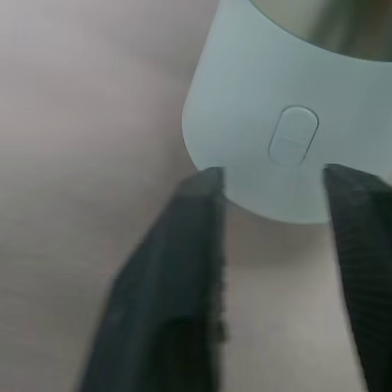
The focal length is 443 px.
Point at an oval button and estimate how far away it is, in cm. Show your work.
Pixel: (294, 133)
Endpoints: (276, 129), (310, 143)
Apparent span = sqrt((310 - 276)^2 + (143 - 129)^2) = 37 px
Actual span: about 1.1 cm
Depth = focal length * actual span / apparent span = 443 * 1.1 / 37 = 13.2 cm
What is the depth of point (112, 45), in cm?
20.4
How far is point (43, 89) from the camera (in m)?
0.179
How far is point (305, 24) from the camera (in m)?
0.110
